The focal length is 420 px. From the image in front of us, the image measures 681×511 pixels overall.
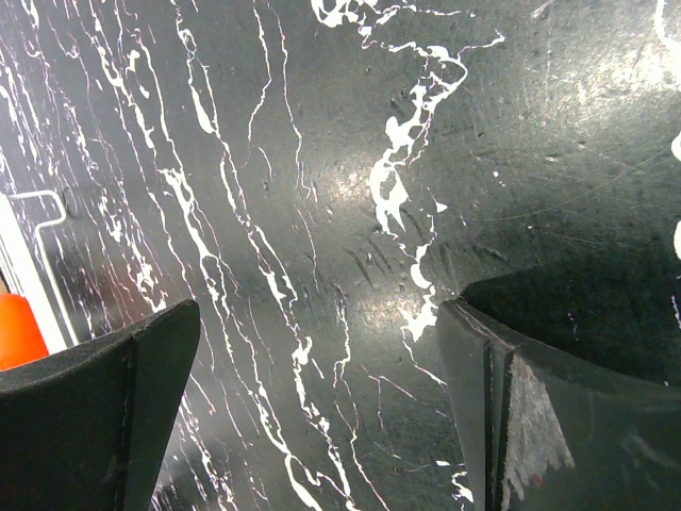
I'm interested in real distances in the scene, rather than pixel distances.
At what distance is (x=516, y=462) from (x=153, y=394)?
0.09 m

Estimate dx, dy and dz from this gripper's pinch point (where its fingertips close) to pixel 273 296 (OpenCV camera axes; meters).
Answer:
(-0.028, 0.003, 0.074)

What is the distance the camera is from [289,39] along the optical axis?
168mm

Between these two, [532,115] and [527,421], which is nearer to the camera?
[527,421]

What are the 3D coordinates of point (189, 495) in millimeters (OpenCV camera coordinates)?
(-150, 234, 412)

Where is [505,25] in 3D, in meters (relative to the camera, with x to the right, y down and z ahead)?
(0.046, -0.065, 0.115)

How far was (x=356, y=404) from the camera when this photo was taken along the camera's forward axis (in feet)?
0.66

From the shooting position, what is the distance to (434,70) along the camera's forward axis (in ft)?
0.43

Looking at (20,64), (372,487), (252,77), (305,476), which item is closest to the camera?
(252,77)

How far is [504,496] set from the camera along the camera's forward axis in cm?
8.7

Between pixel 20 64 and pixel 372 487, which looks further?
pixel 20 64

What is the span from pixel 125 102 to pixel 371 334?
23.1 cm

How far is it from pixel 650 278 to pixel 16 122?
59.0cm

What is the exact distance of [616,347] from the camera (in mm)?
118

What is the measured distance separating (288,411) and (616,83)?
0.22m

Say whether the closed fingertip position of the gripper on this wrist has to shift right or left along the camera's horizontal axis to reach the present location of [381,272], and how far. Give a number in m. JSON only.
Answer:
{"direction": "right", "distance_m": 0.024}

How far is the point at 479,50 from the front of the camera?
12.1cm

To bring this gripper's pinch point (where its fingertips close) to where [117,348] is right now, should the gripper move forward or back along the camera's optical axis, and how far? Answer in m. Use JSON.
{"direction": "back", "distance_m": 0.050}

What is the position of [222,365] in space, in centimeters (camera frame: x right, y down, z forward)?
(-8.1, 7.3, 28.6)

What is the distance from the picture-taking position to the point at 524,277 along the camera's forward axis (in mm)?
130

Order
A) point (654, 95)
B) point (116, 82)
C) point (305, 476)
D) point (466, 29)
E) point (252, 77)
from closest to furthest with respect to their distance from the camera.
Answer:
point (654, 95)
point (466, 29)
point (252, 77)
point (305, 476)
point (116, 82)

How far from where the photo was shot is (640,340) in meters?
0.11

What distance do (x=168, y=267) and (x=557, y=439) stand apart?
286 mm

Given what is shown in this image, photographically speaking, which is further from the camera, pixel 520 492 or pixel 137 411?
pixel 137 411

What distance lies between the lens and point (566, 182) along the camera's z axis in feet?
0.38

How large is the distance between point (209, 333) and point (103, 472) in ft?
0.65

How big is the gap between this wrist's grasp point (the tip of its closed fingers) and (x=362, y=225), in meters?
0.04
